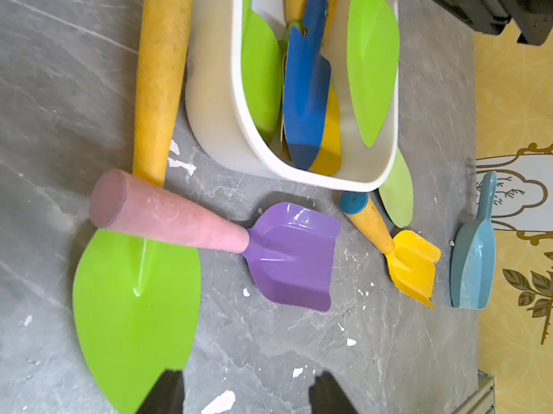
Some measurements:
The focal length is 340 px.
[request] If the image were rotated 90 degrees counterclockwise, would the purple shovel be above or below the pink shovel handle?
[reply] above
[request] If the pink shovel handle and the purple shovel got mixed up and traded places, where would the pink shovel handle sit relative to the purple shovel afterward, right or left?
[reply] right
